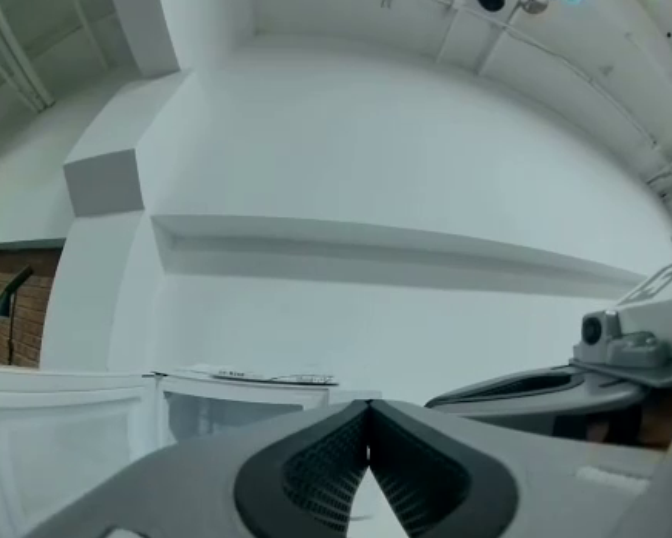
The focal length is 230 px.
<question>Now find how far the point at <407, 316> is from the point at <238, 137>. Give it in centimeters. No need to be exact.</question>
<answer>96</answer>
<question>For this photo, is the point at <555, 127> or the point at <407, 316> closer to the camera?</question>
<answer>point at <407, 316></answer>
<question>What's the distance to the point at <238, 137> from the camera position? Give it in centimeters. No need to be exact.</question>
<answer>86</answer>
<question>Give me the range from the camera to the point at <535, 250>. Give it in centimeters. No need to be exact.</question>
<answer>78</answer>
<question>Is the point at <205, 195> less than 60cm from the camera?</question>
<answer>No.</answer>
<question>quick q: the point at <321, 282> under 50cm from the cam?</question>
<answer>No.</answer>
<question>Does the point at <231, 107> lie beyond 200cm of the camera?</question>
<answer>No.</answer>
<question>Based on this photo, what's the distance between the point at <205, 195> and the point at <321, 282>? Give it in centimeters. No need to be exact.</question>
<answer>50</answer>
